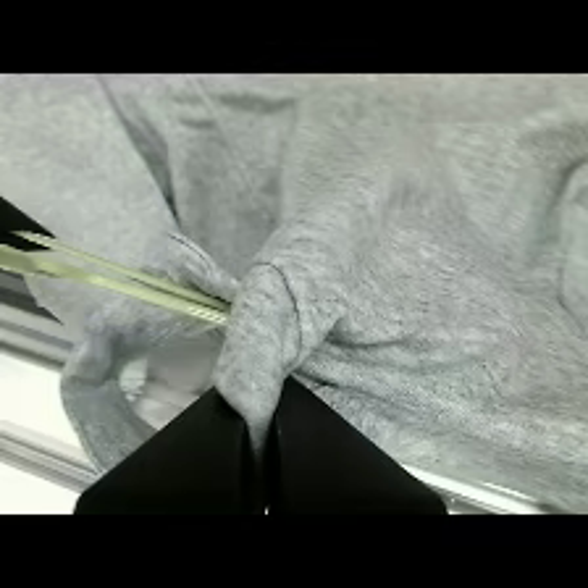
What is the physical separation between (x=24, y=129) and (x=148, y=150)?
0.392 ft

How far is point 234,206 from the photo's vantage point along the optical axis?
46.9 centimetres

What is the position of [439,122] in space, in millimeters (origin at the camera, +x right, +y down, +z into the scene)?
(128, -141, 419)

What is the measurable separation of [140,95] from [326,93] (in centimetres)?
13.9

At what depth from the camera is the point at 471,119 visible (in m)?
0.413

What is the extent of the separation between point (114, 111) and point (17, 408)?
0.294m

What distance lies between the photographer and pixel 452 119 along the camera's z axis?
416mm

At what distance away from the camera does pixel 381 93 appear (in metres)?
0.432

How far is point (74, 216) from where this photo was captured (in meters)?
0.506

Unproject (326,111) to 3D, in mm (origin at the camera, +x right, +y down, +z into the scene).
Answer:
(53, -158, 446)

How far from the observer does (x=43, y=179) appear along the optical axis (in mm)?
514

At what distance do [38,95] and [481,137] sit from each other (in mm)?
340

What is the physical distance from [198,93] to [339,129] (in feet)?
0.361

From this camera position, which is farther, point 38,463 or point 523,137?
point 38,463

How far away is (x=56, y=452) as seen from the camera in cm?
56.4

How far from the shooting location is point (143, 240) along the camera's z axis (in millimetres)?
485

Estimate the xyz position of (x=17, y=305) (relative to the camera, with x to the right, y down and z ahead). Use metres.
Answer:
(-0.223, -0.018, 0.564)

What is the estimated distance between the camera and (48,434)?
566mm

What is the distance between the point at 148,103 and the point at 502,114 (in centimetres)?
25.2
